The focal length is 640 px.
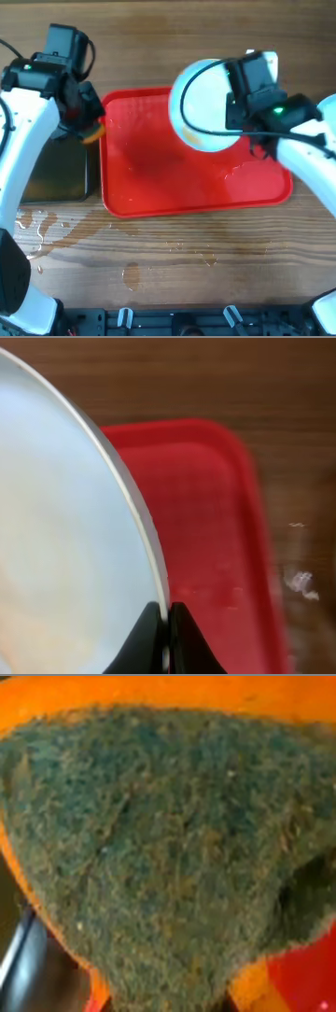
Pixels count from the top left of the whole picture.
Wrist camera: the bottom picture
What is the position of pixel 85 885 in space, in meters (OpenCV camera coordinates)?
(-0.010, 0.005, 0.079)

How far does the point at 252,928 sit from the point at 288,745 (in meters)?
0.02

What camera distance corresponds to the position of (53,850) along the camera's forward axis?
79 mm

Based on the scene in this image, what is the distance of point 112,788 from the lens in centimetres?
7.5

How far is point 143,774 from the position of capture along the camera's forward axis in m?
0.07

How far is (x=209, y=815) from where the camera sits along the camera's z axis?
0.250ft

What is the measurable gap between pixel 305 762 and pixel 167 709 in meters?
0.02

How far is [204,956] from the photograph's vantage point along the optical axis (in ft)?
0.26

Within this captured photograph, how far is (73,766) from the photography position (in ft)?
0.25

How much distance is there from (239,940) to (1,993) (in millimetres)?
194

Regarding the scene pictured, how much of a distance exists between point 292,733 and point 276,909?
2.4 centimetres

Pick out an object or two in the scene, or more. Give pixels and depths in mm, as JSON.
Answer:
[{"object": "sponge", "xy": [192, 829], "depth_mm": 76}]

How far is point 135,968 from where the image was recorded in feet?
0.26

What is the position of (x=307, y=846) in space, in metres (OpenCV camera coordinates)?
(0.018, 0.000, 0.081)

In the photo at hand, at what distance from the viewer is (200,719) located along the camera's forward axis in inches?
2.93
